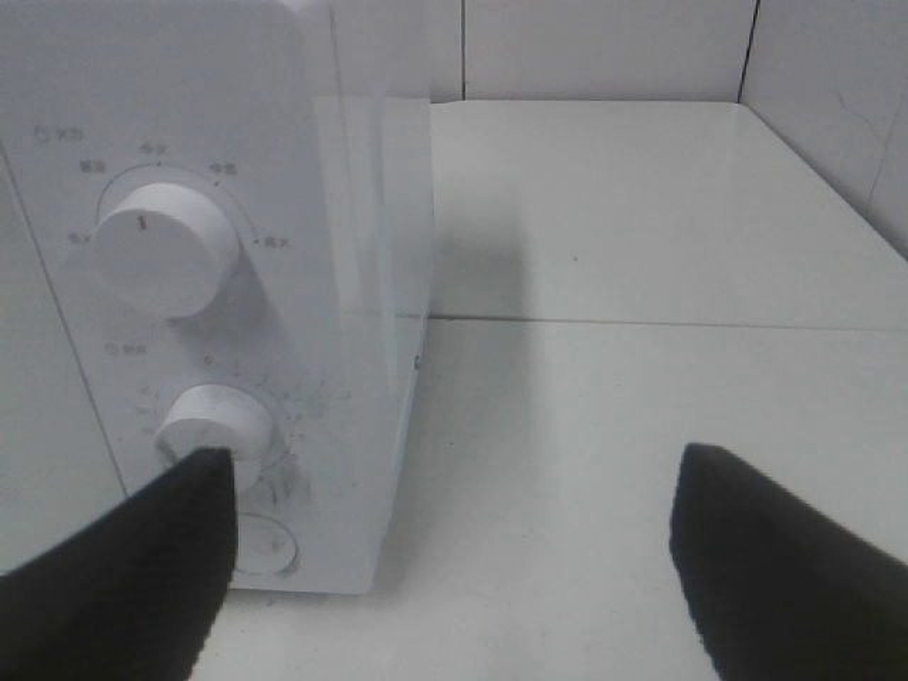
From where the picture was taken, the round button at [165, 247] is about 19.7 cm away.
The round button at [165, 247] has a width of 3.9 cm.
